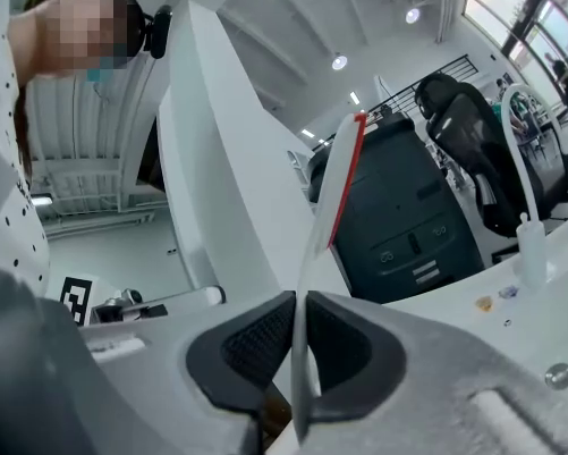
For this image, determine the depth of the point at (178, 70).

42.4 cm

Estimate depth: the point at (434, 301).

28.9 cm

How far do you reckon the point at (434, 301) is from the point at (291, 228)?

36.9 cm

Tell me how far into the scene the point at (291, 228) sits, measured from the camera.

38.7 cm

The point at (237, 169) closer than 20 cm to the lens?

No

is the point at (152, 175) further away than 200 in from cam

No

